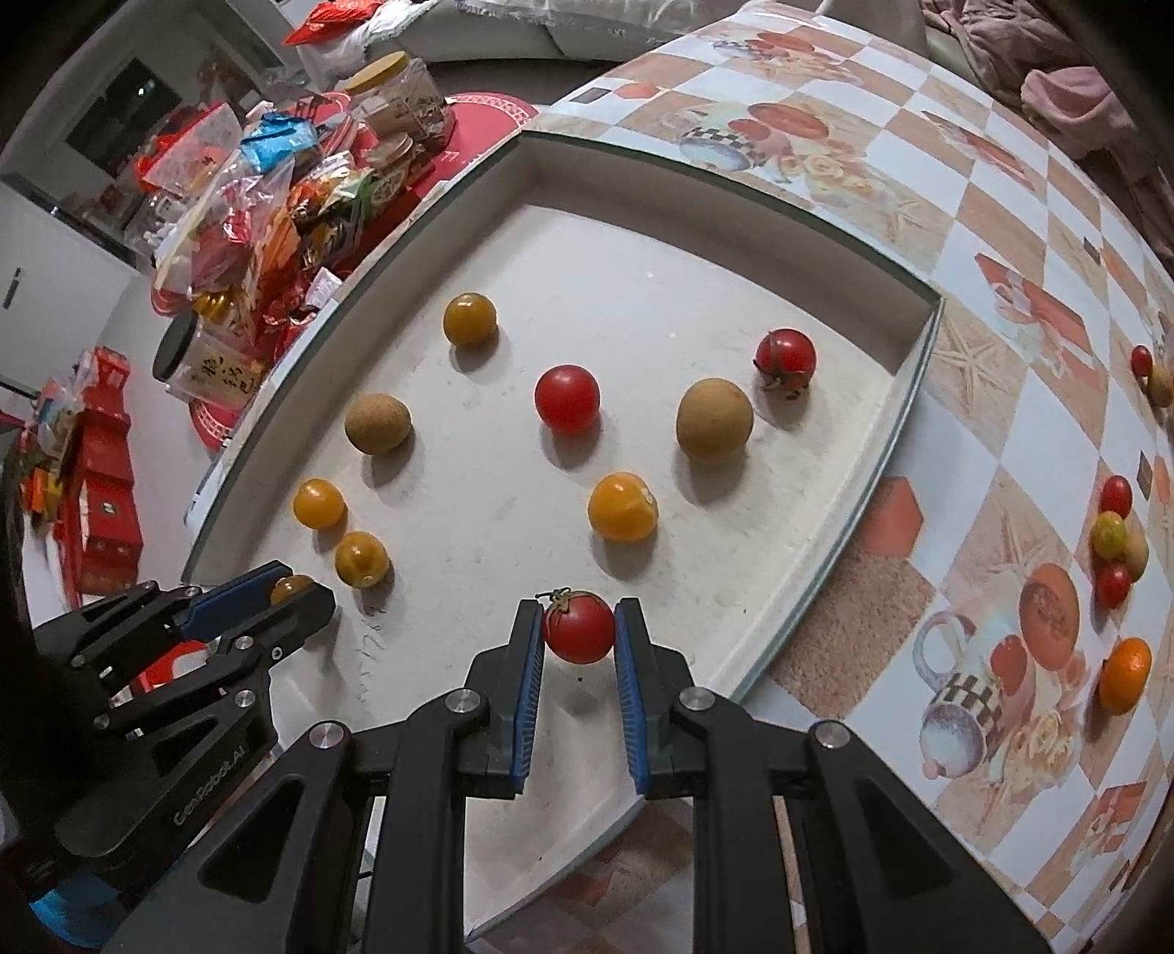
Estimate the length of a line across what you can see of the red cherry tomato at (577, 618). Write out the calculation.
True span: about 2.1 cm
Endpoints: (574, 590), (582, 665)
Span in pixels = sqrt((582 - 574)^2 + (665 - 590)^2) = 75 px
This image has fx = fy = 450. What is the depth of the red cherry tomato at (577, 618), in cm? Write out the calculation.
Distance = focal length * true span / span in pixels = 450 * 2.1 / 75 = 12.6 cm
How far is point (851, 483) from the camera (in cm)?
13.4
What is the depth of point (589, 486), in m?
0.158
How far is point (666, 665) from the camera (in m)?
0.091
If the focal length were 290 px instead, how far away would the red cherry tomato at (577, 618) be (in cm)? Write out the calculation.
Distance = focal length * true span / span in pixels = 290 * 2.1 / 75 = 8.1 cm
